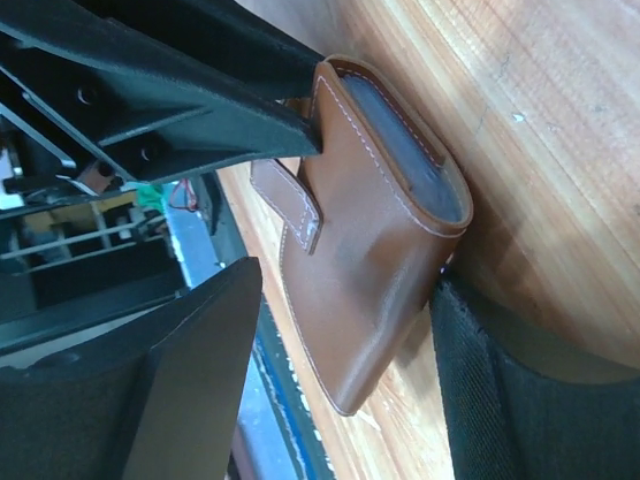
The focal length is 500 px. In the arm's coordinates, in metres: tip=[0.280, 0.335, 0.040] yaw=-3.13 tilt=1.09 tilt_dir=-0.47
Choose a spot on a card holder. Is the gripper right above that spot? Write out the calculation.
Card holder: pixel (374, 208)
Going straight down, the gripper lands at: (346, 264)
Offset right in the image: about 0.011 m
Offset up in the image: about 0.024 m
Image right, in the arm's axes = (cos(yaw), sin(yaw)) = (cos(-3.13), sin(-3.13)) = (-1.000, -0.012)
Image up, in the arm's axes = (-sin(yaw), cos(yaw)) = (0.012, -1.000)
Move = offset right * image right + offset up * image up = 0.011 * (-1.000, -0.012) + 0.024 * (0.012, -1.000) = (-0.011, -0.024) m
New position = tip + move = (0.280, 0.335) + (-0.011, -0.024) = (0.269, 0.311) m
Distance to move = sqrt((-0.011)^2 + (-0.024)^2) = 0.026 m
Lined up (within 0.02 m)? 0.026 >= 0.02, so no
